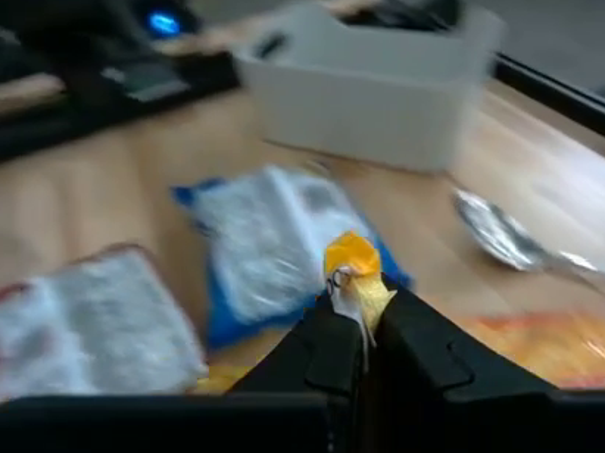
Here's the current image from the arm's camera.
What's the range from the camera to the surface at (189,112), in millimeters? 491mm
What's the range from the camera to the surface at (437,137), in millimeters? 349mm
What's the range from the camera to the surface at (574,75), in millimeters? 2088mm
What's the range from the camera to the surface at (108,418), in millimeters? 36mm
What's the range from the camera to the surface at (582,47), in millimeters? 2264mm
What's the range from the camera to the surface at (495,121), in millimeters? 416mm
